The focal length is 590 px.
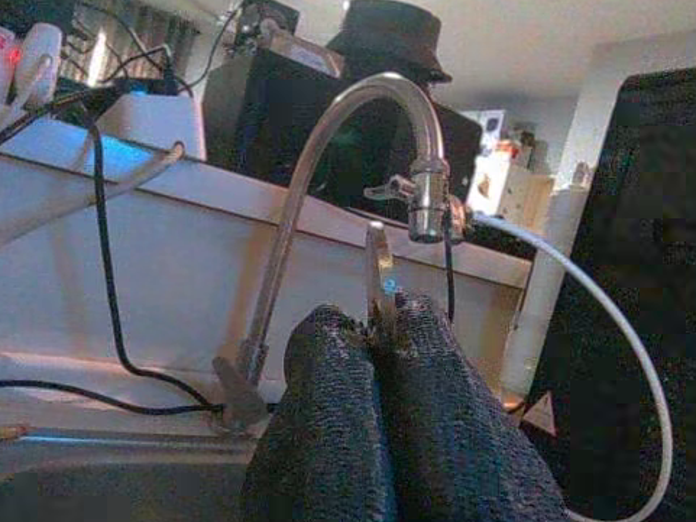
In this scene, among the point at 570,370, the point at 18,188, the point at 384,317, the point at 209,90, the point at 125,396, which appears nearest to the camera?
the point at 384,317

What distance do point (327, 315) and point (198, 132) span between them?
0.413 metres

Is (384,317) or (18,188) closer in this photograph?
(384,317)

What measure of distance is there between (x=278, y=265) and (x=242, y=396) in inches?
4.63

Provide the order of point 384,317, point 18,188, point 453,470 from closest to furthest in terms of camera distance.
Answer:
point 453,470 < point 384,317 < point 18,188

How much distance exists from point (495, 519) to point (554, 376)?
23.64 inches

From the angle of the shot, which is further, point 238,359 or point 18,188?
point 238,359

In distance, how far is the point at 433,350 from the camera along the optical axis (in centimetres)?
7.7

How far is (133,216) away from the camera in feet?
1.584

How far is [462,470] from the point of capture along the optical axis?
60 mm

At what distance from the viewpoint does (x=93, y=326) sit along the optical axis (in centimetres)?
48.2

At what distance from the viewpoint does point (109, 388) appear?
0.487 meters

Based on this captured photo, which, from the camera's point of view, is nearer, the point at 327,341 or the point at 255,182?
the point at 327,341

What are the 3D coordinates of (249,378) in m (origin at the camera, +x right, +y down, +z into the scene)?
(-0.088, 0.105, 0.512)

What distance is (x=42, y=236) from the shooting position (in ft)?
1.459

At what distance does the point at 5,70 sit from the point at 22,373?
0.242 m

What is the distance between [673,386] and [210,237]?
42.9 centimetres

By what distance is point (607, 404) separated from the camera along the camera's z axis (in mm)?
557

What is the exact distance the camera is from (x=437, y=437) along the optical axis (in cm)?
6.4

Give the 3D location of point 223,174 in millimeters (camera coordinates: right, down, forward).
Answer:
(-110, -75, 510)

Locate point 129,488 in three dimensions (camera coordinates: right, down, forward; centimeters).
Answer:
(-16.6, 17.3, 42.6)

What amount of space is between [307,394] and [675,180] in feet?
1.869

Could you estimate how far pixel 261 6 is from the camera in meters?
0.754
